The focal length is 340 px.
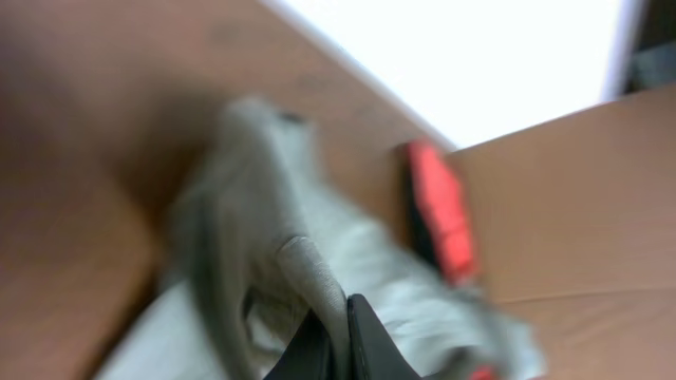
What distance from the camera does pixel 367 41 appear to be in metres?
0.478

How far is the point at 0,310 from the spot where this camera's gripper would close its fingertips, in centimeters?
15.2

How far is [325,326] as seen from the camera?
0.075 m

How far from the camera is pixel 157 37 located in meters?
0.244

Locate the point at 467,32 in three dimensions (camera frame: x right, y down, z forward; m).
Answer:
(0.180, -0.225, 0.483)

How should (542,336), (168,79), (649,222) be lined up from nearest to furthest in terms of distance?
(168,79), (649,222), (542,336)

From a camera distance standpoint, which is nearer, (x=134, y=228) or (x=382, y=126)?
(x=134, y=228)

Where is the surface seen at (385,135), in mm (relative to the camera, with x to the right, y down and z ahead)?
(72, -89, 557)

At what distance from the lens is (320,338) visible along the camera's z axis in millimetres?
71

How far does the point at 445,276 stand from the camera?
0.559 metres

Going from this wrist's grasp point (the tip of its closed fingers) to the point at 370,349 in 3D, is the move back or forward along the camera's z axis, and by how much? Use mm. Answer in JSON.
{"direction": "back", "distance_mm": 30}

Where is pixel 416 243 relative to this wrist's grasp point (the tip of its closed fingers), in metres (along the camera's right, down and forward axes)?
(0.124, 0.051, 0.460)

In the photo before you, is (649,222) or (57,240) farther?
(649,222)

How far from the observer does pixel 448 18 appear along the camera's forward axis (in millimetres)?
453

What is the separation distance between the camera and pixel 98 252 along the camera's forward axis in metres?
0.179

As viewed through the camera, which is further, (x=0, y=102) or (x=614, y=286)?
(x=614, y=286)

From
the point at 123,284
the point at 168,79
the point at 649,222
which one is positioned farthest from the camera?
the point at 649,222

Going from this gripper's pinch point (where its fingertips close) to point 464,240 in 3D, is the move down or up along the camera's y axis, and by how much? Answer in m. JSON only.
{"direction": "down", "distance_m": 0.068}

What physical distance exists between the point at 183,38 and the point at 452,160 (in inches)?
30.66

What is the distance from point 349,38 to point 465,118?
39.4 centimetres

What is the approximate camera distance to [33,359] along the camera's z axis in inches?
5.84

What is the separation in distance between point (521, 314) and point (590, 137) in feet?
1.406

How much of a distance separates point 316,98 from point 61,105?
0.868ft

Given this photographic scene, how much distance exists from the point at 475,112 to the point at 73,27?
0.695m

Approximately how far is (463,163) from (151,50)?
2.689 ft

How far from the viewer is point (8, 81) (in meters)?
0.166

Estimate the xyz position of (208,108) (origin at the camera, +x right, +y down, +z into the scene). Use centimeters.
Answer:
(-10.3, -6.4, 26.6)
